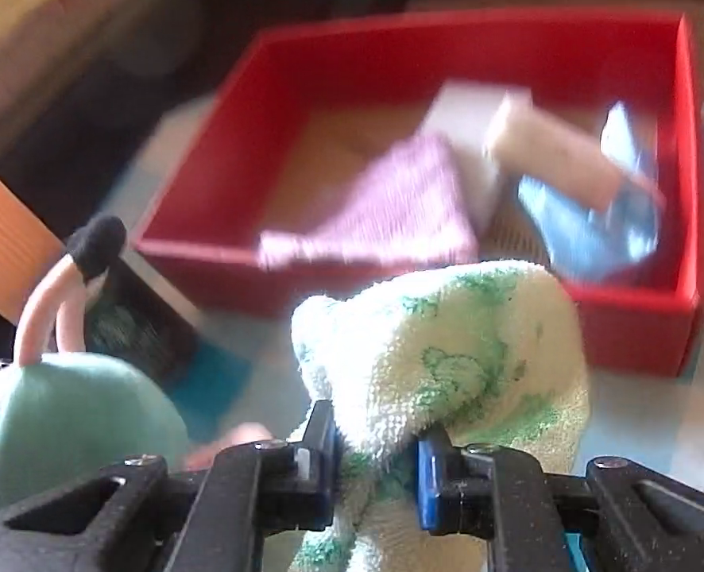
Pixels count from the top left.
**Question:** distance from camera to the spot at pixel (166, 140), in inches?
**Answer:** 18.8

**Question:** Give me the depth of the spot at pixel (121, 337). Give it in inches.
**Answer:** 11.3

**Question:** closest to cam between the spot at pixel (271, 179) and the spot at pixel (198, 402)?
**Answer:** spot at pixel (198, 402)

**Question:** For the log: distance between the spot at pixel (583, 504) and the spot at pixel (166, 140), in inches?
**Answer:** 18.4

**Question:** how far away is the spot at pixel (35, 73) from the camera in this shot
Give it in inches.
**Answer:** 18.9

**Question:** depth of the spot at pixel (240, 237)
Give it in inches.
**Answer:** 14.8

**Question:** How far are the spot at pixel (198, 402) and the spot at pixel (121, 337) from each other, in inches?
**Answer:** 2.6

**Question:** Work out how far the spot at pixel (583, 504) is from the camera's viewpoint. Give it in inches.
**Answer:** 3.3

